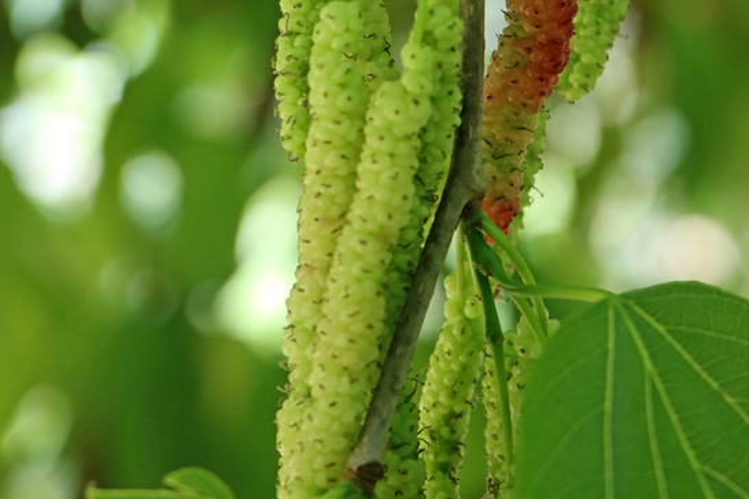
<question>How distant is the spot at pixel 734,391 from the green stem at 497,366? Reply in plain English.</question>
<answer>The actual distance between the green stem at 497,366 and the spot at pixel 734,391 is close to 3.4 cm.</answer>
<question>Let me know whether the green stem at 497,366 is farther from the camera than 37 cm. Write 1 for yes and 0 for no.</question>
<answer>0</answer>
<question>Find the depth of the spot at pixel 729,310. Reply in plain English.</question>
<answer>The camera sees the spot at pixel 729,310 at a depth of 25.9 cm.</answer>
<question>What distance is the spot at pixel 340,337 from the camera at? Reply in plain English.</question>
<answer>Measured from the camera, the spot at pixel 340,337 is 23.9 cm away.</answer>
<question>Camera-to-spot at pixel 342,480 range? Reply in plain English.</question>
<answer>The camera depth at the spot at pixel 342,480 is 24.2 cm.</answer>
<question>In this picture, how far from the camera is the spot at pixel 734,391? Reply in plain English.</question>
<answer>The camera sees the spot at pixel 734,391 at a depth of 25.3 cm.</answer>
